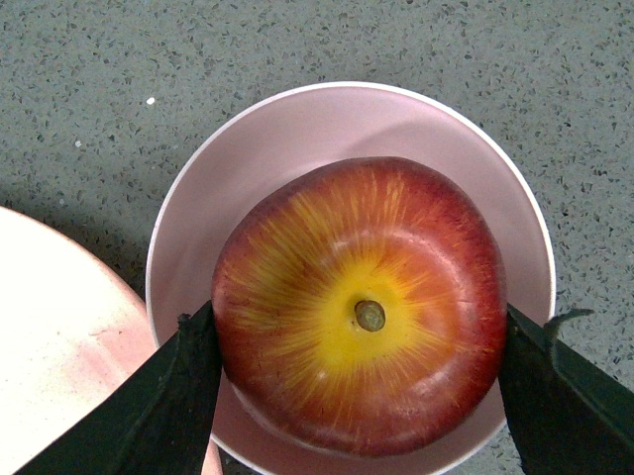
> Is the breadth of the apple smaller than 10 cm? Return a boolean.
True
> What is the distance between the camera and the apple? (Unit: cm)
Approx. 8.4 cm.
